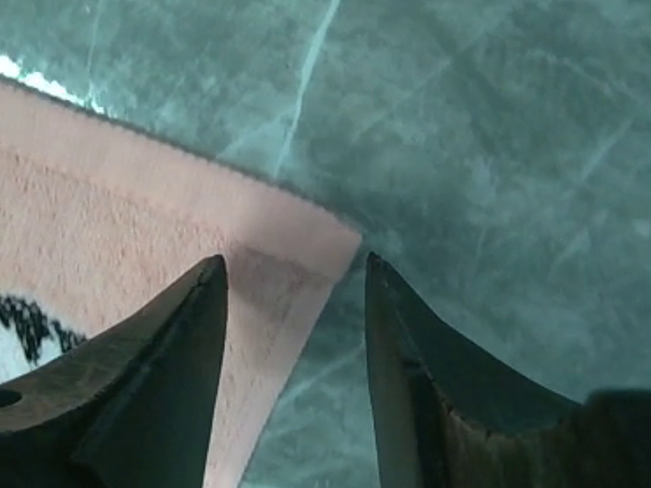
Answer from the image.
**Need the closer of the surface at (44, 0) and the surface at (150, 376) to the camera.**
surface at (150, 376)

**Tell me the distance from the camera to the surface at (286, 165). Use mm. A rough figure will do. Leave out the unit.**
150

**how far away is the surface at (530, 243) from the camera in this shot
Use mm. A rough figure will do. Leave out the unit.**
154

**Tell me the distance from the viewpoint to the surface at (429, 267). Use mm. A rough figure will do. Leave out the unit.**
158

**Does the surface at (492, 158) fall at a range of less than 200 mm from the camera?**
Yes

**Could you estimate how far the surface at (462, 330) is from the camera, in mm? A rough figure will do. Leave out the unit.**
164

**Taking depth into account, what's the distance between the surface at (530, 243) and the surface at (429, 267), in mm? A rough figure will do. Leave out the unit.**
23

